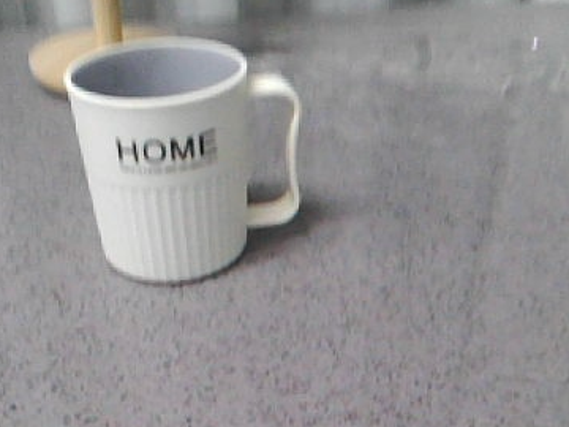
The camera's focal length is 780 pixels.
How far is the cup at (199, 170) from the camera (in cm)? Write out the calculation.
True size ≈ 11.5 cm
Edges: (170, 39), (221, 267)
Size in pixels = √((221 − 170)² + (267 − 39)²) = 234 px
Distance = focal length × true size / size in pixels = 780 × 11.5 / 234 = 38.3 cm
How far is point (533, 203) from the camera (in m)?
0.440
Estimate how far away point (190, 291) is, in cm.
38.5
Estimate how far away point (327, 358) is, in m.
0.341
